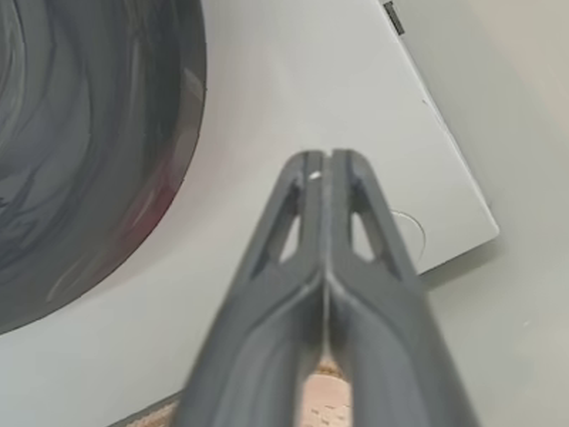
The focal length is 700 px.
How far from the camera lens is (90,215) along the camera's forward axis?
45.9 cm

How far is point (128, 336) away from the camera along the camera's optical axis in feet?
1.96

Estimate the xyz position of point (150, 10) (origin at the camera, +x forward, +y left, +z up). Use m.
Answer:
(0.381, 0.073, 0.111)

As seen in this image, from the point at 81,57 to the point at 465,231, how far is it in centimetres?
33.4

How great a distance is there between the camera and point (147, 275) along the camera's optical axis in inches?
21.67

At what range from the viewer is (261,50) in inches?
17.14

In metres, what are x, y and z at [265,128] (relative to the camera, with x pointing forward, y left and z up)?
(0.475, 0.013, 0.058)

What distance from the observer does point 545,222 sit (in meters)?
0.61

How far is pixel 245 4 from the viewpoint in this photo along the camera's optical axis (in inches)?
16.22

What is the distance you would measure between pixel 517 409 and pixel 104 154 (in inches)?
13.79

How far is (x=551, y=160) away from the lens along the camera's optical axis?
648 mm

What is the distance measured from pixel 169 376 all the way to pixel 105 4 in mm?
360

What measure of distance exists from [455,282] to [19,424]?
407mm

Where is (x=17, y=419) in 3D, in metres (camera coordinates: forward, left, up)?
(0.652, 0.232, -0.178)

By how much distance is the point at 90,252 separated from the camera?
47.5 cm

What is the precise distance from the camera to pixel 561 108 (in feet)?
2.22
